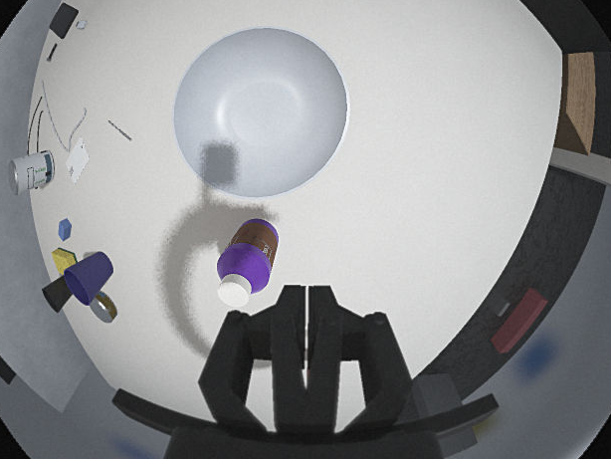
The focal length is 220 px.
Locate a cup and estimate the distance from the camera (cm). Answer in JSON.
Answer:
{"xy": [89, 276], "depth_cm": 25.9}

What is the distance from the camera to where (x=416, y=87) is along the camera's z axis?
8.58 inches

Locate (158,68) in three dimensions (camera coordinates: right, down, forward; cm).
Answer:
(-20.3, -22.2, 20.3)

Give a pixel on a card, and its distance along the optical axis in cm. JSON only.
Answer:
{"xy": [77, 160], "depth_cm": 24.4}

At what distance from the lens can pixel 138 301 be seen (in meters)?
0.365

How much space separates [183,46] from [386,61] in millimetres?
265

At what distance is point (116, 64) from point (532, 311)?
10.168ft

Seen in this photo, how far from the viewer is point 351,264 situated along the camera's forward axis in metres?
0.317

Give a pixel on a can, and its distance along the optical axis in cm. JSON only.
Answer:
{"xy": [103, 308], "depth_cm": 34.2}

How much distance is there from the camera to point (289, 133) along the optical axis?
0.801 feet

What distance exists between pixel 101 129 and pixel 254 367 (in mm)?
562

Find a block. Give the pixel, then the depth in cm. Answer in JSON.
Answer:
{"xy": [65, 229], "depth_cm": 27.7}

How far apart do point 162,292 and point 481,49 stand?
2.234 feet

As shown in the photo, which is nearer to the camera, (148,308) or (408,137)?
(408,137)

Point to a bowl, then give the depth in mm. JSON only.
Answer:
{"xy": [261, 113], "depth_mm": 234}

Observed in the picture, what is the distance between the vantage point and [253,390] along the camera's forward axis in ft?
1.592

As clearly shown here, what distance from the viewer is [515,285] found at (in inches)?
56.73

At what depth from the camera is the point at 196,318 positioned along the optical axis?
371 mm

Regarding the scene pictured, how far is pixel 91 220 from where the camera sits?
0.960 feet

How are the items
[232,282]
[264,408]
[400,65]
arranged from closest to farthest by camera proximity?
1. [232,282]
2. [400,65]
3. [264,408]

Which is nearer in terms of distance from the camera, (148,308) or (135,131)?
(135,131)

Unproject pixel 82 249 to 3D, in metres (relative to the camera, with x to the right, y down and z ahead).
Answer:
(-0.503, 0.046, 0.320)

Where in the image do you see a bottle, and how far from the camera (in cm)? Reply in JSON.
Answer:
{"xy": [247, 262], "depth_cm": 20.7}
